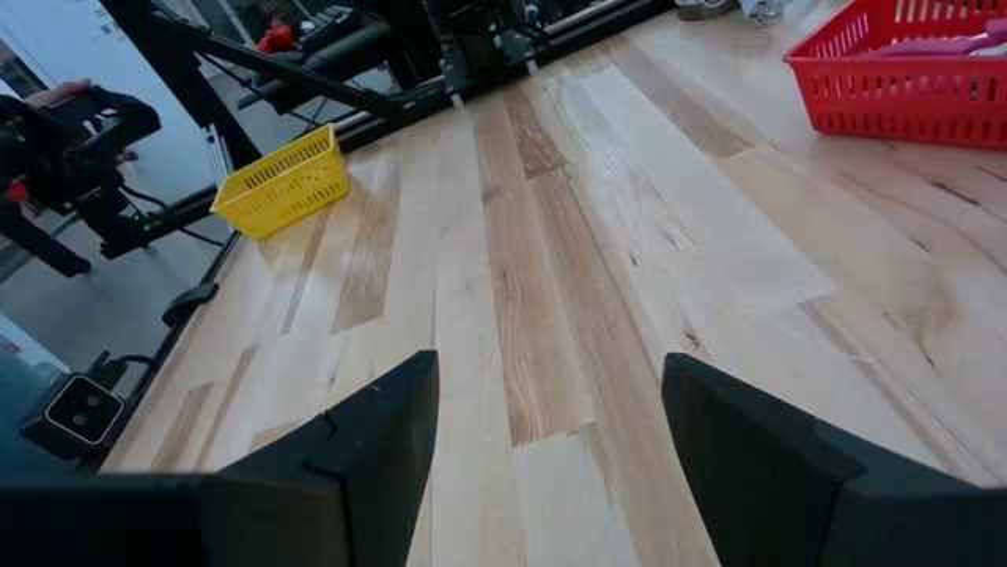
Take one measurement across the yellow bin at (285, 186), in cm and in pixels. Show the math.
Real span ≈ 14.9 cm
Edge pixels: (223, 217), (342, 156)
Span in pixels = √((342 − 223)² + (217 − 156)²) = 134 px
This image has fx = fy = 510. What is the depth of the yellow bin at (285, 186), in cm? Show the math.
Distance = focal length × real span / span in pixels = 510 × 14.9 / 134 = 56.7 cm
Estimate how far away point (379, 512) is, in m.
0.072
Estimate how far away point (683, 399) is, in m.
0.095
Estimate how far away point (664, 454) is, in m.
0.219
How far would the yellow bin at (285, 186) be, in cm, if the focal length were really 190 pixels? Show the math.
Distance = focal length × real span / span in pixels = 190 × 14.9 / 134 = 21.1 cm
